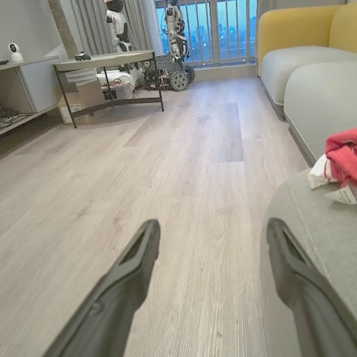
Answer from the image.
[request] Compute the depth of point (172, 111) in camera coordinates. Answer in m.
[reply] 2.341
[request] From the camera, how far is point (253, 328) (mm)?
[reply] 579
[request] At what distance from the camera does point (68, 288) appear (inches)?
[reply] 31.0
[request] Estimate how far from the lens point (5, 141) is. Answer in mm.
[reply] 2241
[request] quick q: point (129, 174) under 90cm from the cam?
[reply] No.
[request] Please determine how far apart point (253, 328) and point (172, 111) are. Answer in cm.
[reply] 198.3
